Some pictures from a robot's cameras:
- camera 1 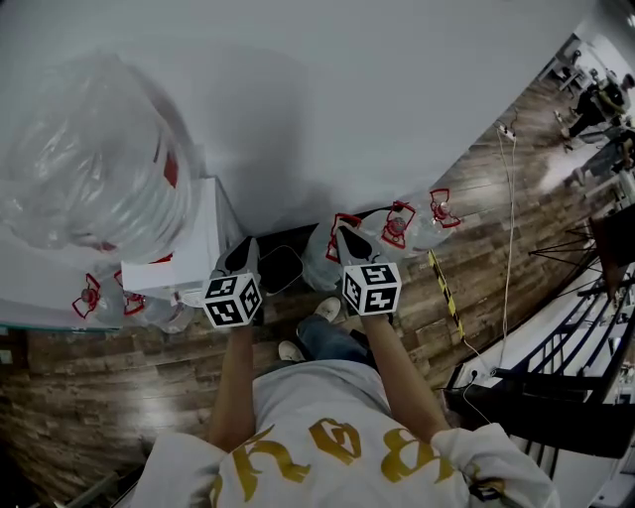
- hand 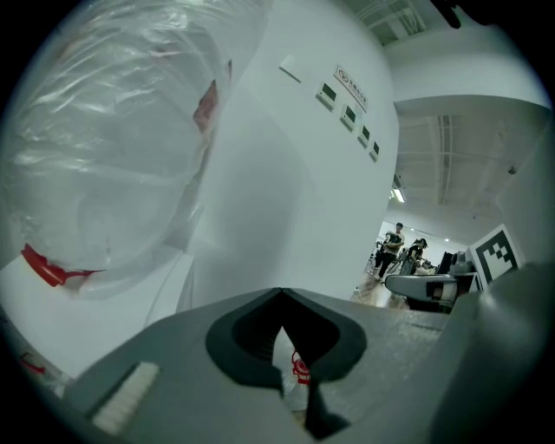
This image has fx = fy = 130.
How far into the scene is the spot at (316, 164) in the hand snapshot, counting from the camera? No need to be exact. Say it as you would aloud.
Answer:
three hundred seventy-nine millimetres
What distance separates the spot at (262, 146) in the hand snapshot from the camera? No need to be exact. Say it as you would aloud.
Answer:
two hundred ninety-five millimetres
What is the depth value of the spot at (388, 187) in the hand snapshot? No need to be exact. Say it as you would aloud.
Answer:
six hundred sixty-seven millimetres
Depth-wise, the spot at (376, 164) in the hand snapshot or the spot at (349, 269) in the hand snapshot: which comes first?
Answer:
the spot at (376, 164) in the hand snapshot
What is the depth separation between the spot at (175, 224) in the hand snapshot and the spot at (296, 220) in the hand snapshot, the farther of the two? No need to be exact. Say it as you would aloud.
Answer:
one hundred sixty-five millimetres
